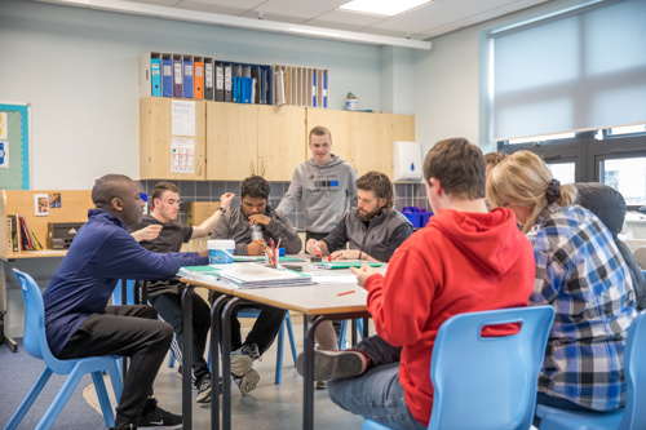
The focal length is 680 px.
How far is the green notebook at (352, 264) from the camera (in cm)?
321.1
